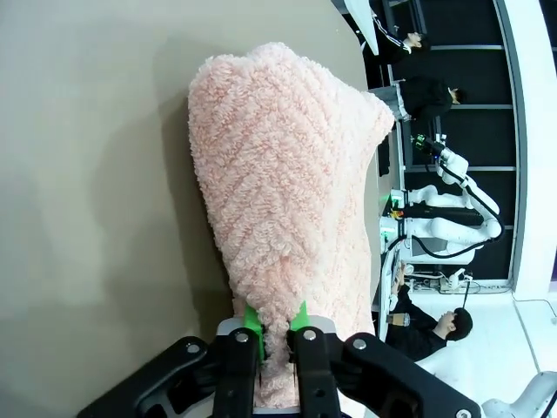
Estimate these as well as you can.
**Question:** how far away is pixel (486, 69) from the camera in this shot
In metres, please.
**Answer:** Estimated at 3.244 metres.

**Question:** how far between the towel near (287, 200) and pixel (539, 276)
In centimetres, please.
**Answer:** Best guess: 496.7 centimetres.

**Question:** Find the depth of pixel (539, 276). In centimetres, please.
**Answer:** Estimated at 329.3 centimetres.

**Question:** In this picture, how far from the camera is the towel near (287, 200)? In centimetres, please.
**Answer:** Looks like 12.1 centimetres.

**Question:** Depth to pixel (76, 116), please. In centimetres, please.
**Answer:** About 8.6 centimetres.

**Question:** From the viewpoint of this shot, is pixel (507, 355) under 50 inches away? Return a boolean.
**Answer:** false

